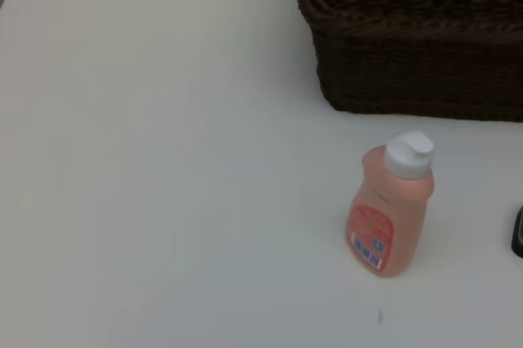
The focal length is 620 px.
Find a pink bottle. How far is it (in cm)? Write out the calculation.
Location: (391, 207)
Endpoints: (357, 192), (425, 210)
Size in the image = sqrt((425 - 357)^2 + (210 - 192)^2) = 70 px
Physical size ≈ 4.5 cm
Depth = focal length * physical size / size in the image = 620 * 4.5 / 70 = 39.9 cm
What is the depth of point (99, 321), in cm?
39.1
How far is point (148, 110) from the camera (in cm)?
50.3
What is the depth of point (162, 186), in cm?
45.9
